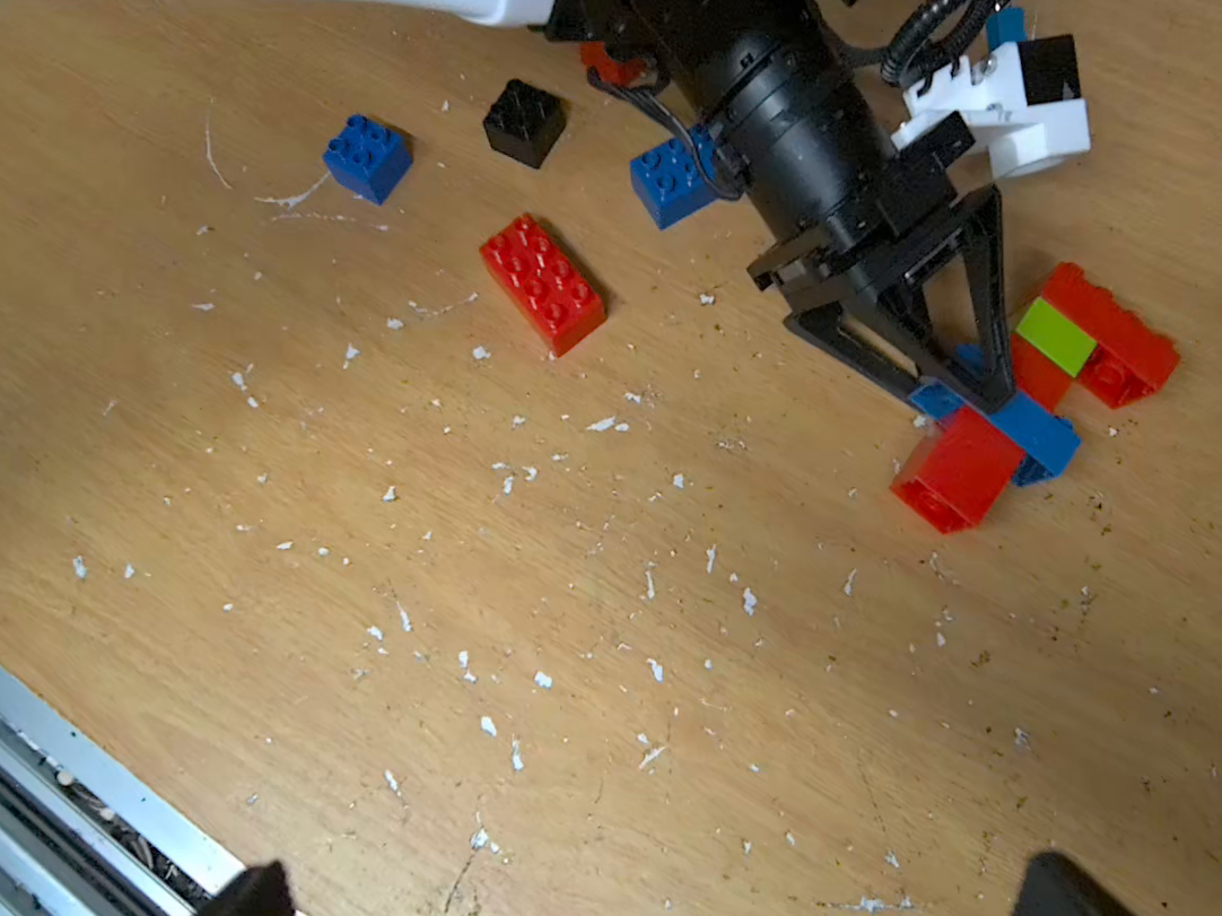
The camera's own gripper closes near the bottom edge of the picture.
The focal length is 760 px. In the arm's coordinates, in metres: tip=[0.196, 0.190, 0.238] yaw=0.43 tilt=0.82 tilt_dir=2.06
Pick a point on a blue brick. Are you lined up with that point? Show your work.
Blue brick: at (368, 157)
Spot straight below the gripper: (673, 815)
Error right in the image ≈ -0.155 m
Error up in the image ≈ 0.295 m
Image right, in the arm's axes = (cos(yaw), sin(yaw)) = (cos(0.43), sin(0.43)) = (0.909, 0.417)
Image up, in the arm's axes = (-sin(yaw), cos(yaw)) = (-0.417, 0.909)
Move = error right × image right + error up × image up = -0.155 × (0.909, 0.417) + 0.295 × (-0.417, 0.909) = (-0.264, 0.204) m
Goal = tip + move = (0.196, 0.190) + (-0.264, 0.204) = (-0.068, 0.394) m
Distance to move = √((-0.264)² + 0.204²) = 0.334 m
Lined up (within 0.02 m)? 0.334 ≥ 0.02, so no
